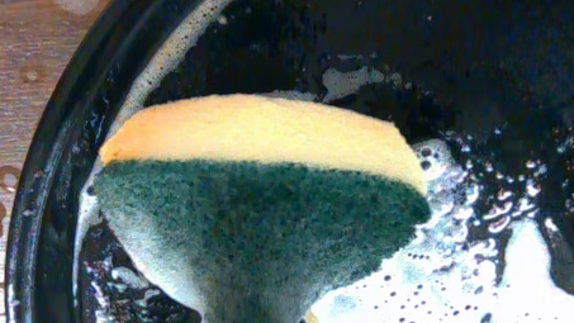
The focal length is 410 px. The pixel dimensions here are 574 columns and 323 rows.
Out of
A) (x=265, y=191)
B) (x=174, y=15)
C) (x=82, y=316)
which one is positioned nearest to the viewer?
(x=265, y=191)

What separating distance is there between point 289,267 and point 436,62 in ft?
0.324

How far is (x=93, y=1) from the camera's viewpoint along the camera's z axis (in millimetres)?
126

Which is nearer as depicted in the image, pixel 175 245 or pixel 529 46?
pixel 175 245

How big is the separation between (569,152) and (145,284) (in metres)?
0.163

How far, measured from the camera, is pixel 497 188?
0.502ft

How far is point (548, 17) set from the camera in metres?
0.137

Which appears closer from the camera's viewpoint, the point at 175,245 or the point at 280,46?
the point at 175,245

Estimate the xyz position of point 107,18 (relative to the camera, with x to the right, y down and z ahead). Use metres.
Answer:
(-0.049, -0.039, 0.109)

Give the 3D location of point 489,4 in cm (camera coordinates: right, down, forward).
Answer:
(6.3, -4.9, 13.4)

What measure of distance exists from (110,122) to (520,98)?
0.447 ft

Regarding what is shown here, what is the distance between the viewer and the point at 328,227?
6.7cm

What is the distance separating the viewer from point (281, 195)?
6.4cm

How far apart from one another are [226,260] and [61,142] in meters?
0.080

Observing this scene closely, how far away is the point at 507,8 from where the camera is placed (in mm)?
134

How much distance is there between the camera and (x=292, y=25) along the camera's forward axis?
13.0 centimetres

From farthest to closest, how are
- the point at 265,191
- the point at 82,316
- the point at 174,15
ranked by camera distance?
the point at 82,316 → the point at 174,15 → the point at 265,191

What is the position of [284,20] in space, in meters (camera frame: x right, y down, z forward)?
(-0.001, -0.044, 0.129)

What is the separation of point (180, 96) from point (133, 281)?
7.4 centimetres

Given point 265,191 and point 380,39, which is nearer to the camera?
point 265,191

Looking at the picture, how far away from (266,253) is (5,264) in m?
0.111

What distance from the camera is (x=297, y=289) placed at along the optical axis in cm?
7.0

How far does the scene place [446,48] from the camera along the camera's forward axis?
0.137 m
